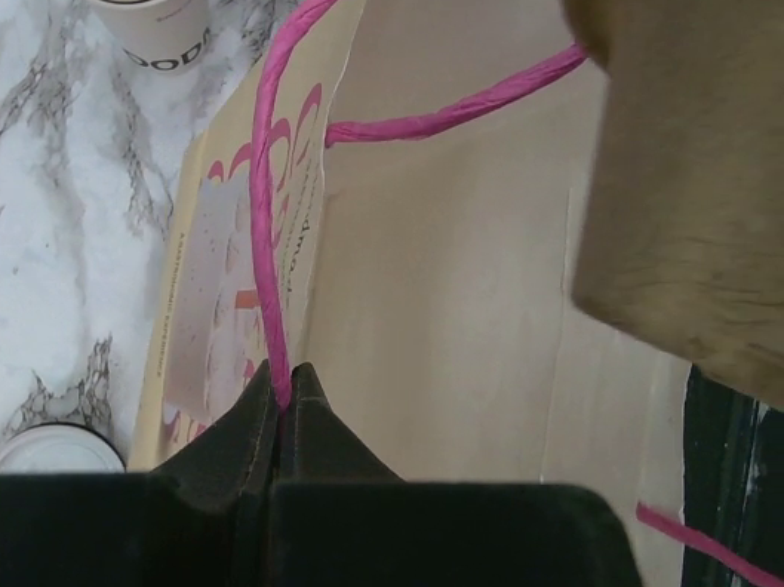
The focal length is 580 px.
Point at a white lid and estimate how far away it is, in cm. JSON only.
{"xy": [54, 446], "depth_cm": 37.2}
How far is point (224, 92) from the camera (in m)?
0.427
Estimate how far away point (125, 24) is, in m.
0.339
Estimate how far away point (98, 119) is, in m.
0.420
